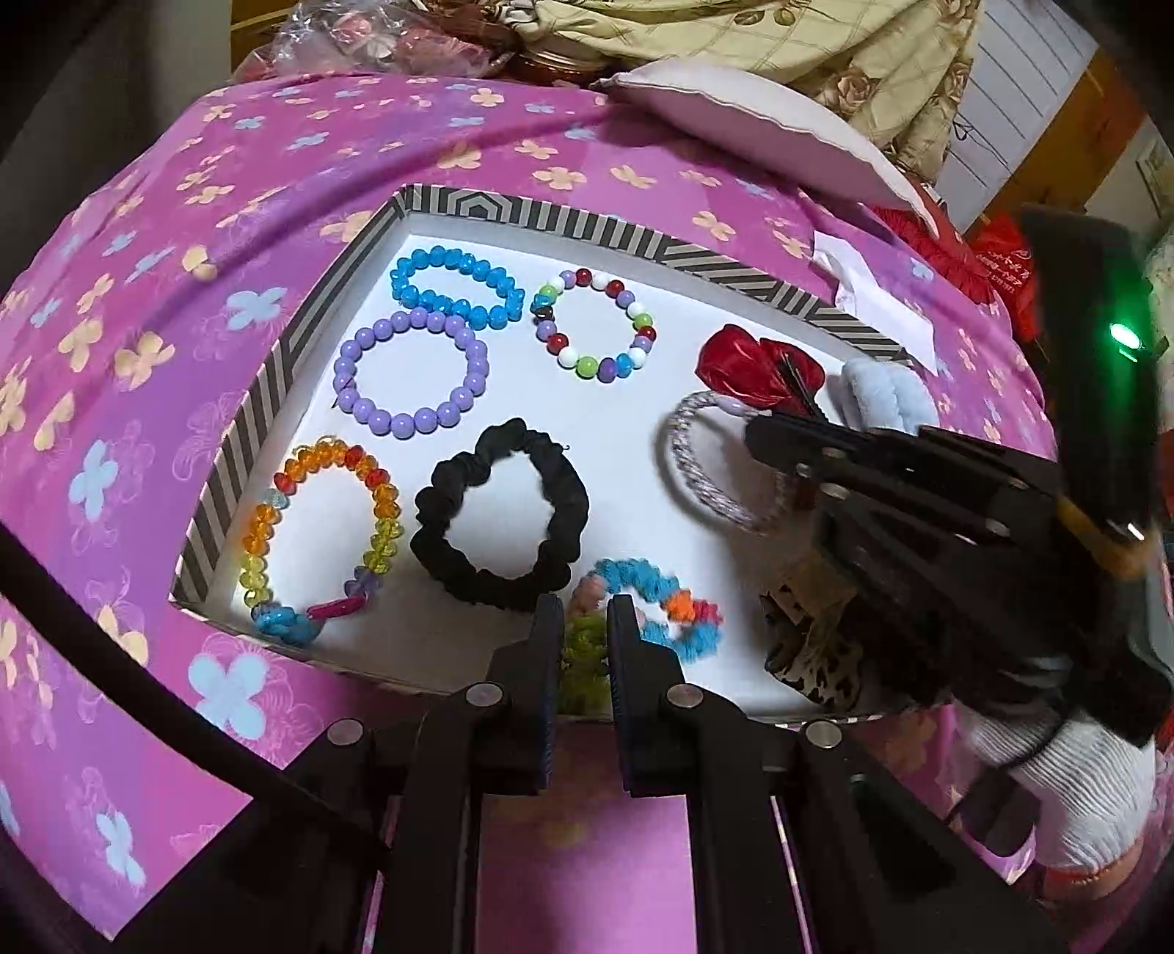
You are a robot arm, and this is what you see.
If this photo were rotated a full 360 degrees, would the red bow end up to the left or right of the black scrunchie?
Answer:
right
Split the photo with one vertical cut so the black scrunchie and the red bow land in different parts: is the black scrunchie in the right or left part?
Answer:
left
